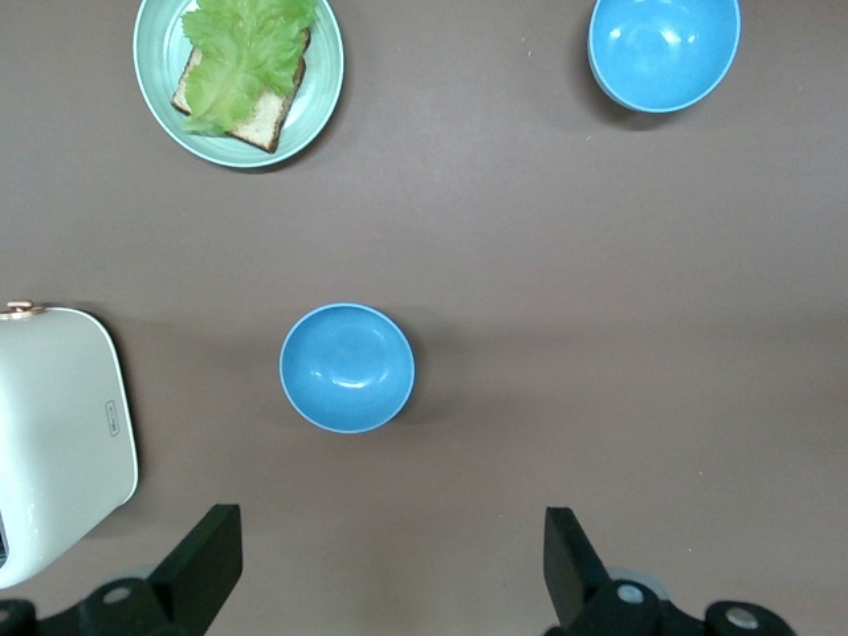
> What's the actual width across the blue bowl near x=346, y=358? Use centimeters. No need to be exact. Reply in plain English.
In reality, the blue bowl near x=346, y=358 is 14 centimeters wide.
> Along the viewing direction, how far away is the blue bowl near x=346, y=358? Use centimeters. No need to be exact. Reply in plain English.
The depth at the blue bowl near x=346, y=358 is 56 centimeters.
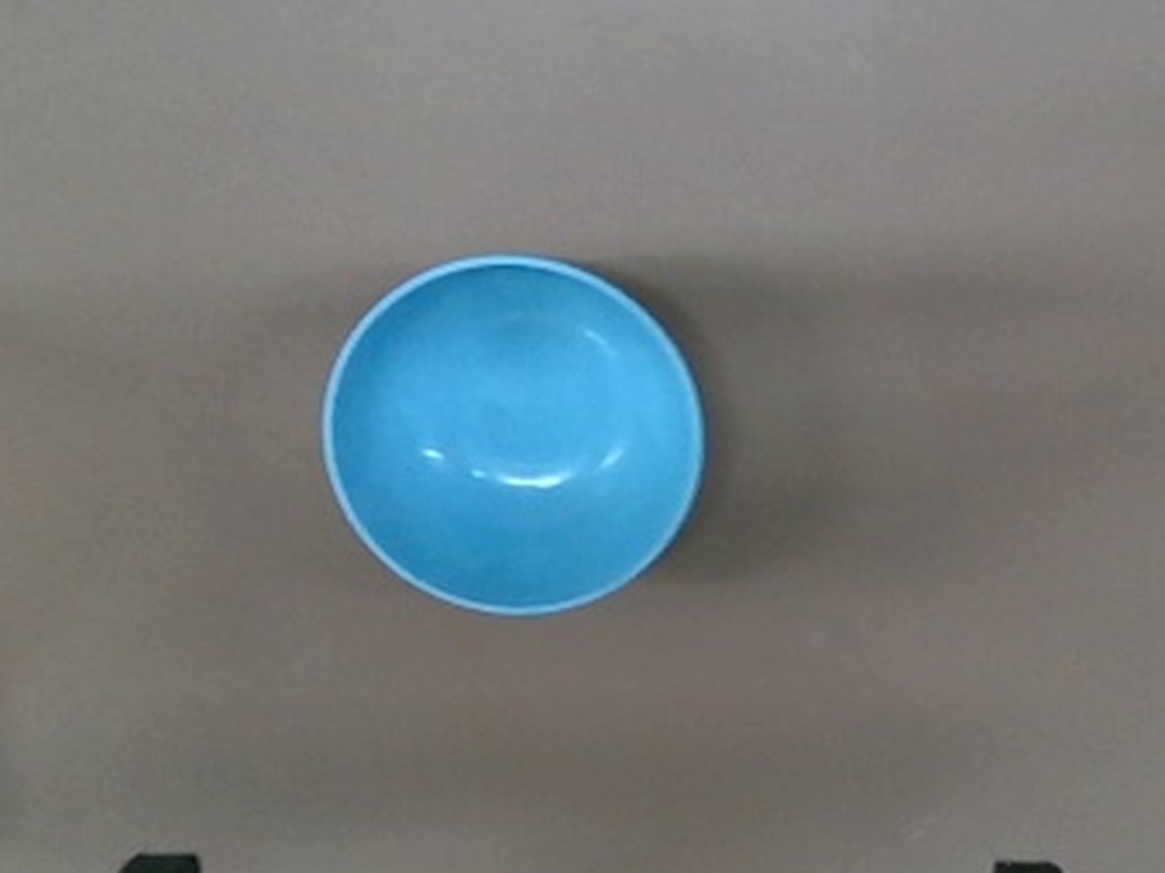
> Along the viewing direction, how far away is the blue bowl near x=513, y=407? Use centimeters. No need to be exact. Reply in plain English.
The depth at the blue bowl near x=513, y=407 is 52 centimeters.
